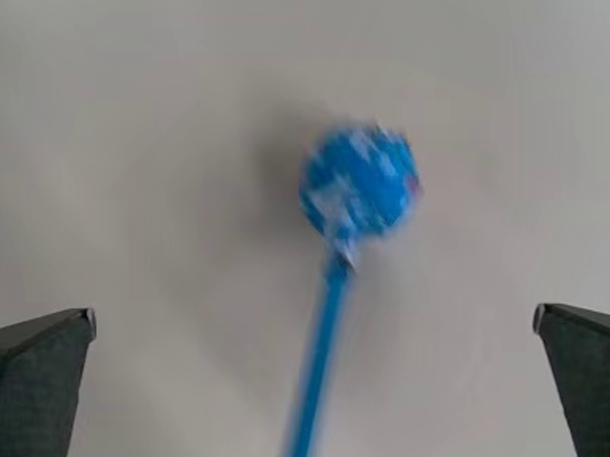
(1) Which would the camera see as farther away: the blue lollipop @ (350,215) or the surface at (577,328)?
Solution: The blue lollipop @ (350,215)
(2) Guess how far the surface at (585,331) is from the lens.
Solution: 9 centimeters
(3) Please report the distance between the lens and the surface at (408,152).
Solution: 14 centimeters
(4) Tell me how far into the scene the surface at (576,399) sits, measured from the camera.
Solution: 9 centimeters
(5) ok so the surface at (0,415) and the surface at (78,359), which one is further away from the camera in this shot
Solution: The surface at (78,359)
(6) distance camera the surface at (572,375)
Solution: 9 centimeters
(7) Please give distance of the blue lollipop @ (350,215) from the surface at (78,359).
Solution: 6 centimeters
